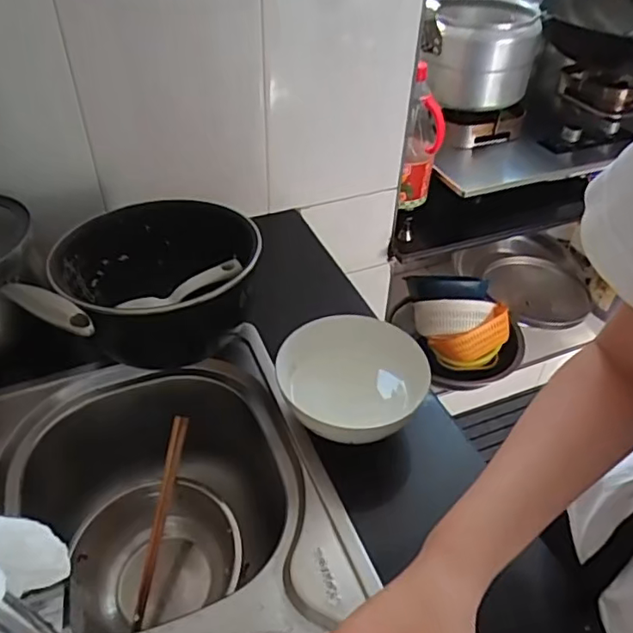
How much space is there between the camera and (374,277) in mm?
1144

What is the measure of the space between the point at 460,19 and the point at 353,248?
19.58 inches

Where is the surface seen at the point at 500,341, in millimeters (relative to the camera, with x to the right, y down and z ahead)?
(448, 59, 1410)

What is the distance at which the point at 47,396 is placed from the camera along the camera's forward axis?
0.629 m

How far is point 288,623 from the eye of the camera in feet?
1.628

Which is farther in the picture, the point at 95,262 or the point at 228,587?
the point at 95,262

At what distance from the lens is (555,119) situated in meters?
1.411

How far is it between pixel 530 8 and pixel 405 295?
75.4 centimetres

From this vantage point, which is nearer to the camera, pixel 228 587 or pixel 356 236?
pixel 228 587

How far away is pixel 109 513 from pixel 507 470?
1.585 ft

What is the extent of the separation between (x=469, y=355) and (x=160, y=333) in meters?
0.952

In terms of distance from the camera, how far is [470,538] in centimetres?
32.4

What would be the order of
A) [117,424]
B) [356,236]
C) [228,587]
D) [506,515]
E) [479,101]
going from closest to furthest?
[506,515]
[228,587]
[117,424]
[356,236]
[479,101]

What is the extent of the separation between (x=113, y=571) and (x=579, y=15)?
55.59 inches

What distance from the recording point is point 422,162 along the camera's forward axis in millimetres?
1069

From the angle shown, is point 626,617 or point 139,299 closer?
point 626,617

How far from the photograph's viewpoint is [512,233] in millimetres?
1191

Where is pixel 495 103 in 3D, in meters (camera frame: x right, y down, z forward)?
(0.367, -0.436, 1.176)

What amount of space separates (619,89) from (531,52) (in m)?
0.335

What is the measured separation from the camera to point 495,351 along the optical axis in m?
1.431

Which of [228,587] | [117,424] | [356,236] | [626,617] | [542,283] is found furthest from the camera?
[542,283]

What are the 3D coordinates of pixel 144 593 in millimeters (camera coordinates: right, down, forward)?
(-187, 301, 627)

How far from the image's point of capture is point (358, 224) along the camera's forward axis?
1.030m
